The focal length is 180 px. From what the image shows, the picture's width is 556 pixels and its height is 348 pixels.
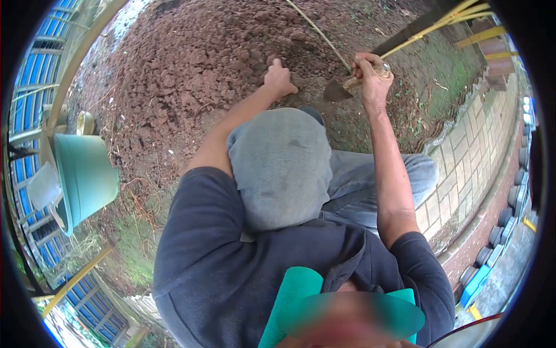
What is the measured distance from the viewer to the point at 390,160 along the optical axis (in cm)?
28.0

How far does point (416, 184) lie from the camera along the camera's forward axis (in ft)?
1.074

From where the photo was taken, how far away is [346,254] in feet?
0.618

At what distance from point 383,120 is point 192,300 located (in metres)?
0.381

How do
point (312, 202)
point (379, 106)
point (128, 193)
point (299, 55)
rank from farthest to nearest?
point (128, 193)
point (299, 55)
point (379, 106)
point (312, 202)

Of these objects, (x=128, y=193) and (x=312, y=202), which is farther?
(x=128, y=193)

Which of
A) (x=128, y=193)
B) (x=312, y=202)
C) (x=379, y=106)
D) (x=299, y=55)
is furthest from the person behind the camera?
(x=128, y=193)

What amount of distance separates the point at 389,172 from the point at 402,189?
0.042m

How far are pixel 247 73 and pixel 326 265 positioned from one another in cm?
55.9

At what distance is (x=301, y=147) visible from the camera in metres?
0.161

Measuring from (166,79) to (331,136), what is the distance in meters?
0.626

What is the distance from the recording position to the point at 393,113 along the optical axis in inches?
19.08

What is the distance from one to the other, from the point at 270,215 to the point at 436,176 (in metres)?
0.460

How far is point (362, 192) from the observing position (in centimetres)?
41.2

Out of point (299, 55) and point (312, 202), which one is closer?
point (312, 202)

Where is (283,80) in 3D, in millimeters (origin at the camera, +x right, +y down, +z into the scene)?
(33, -242, 436)

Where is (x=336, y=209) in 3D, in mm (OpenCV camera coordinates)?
(164, 100, 424)

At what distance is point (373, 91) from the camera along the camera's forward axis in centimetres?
26.6

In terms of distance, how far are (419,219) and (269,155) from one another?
1008 mm

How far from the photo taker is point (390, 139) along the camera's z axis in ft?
0.903

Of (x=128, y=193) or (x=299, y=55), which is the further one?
(x=128, y=193)

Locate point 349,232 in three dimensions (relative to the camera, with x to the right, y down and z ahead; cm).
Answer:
(11.3, 8.9, 22.9)

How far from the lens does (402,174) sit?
26.8 cm
